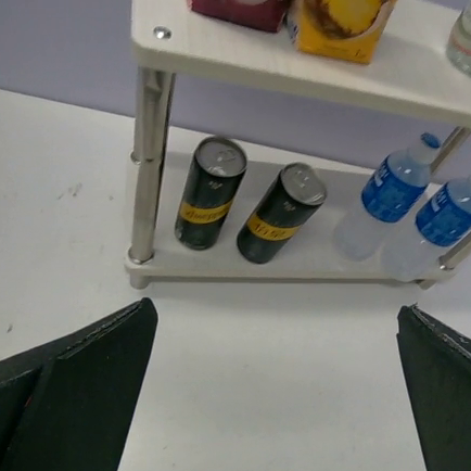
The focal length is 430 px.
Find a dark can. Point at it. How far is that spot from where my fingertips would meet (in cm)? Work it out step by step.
Where the fingertips would meet: at (275, 313), depth ≈ 14.9 cm
Dark can: at (295, 195), depth ≈ 44.2 cm
Forward = object depth - fingertip depth = 44.2 - 14.9 = 29.3 cm
Right of the fingertips ≈ 0.9 cm
Down from the fingertips ≈ -8.8 cm
Distance = √(forward² + right² + down²) = √(29.3² + 0.9² + (-8.8)²) = 30.6 cm
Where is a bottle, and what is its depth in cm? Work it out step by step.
Pixel: (398, 181)
Edge pixels: (369, 180), (408, 211)
Apparent size = √((408 - 369)² + (211 - 180)²) = 50 px
Physical size ≈ 6.2 cm
Distance from the camera = focal length · physical size / apparent size = 430 · 6.2 / 50 = 53.3 cm
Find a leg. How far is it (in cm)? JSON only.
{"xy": [155, 84], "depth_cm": 31.2}
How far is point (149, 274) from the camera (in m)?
0.513
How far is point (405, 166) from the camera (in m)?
0.490
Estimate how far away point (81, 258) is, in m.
0.550
